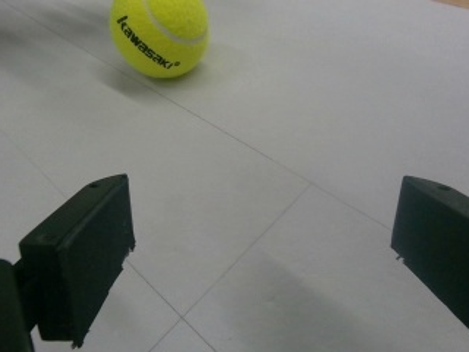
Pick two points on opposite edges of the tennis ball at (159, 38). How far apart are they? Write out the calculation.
Real span ~ 6.1 cm
Opposite edges: (113, 38), (207, 38)
Span in the image = 207 - 113 = 94 px
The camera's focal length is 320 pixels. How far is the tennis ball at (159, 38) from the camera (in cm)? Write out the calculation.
Depth = focal length * real span / span in the image = 320 * 6.1 / 94 = 20.8 cm
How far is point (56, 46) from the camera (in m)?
0.276
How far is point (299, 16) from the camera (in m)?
0.312
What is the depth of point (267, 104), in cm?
21.9
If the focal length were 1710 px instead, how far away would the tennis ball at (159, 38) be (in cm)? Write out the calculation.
Depth = focal length * real span / span in the image = 1710 * 6.1 / 94 = 111.0 cm
